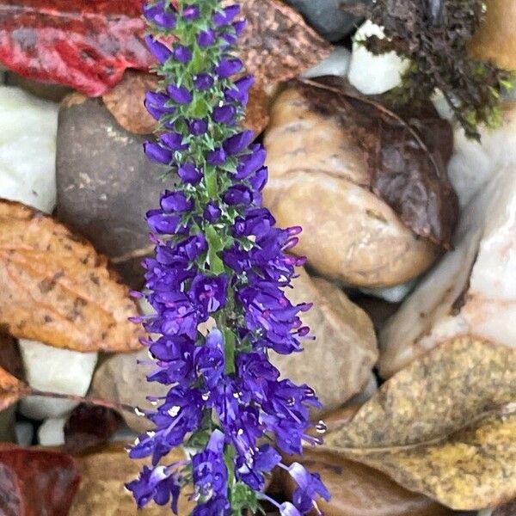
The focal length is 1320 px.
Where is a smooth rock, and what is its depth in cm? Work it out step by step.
Pixel: (334, 201)
Endpoints: (273, 107), (395, 284)
Span in the image = √((395 − 273)² + (284 − 107)²) = 215 px
True span ≈ 5.1 cm
Depth = focal length × true span / span in the image = 1320 × 5.1 / 215 = 31.3 cm
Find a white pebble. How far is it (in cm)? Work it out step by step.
Pixel: (54, 377)
Endpoints: (33, 418), (69, 350)
Span in the image = √((69 − 33)² + (418 − 350)²) = 77 px
True span ≈ 1.9 cm
Depth = focal length × true span / span in the image = 1320 × 1.9 / 77 = 32.6 cm
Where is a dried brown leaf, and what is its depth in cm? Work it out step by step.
Pixel: (396, 155)
Endpoints: (328, 77), (455, 225)
Span in the image = √((455 − 328)² + (225 − 77)²) = 195 px
True span ≈ 4.7 cm
Depth = focal length × true span / span in the image = 1320 × 4.7 / 195 = 31.8 cm
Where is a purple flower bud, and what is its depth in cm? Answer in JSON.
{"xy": [251, 162], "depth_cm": 22.0}
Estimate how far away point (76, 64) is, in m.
0.316
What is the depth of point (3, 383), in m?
0.303
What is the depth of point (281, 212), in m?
0.317
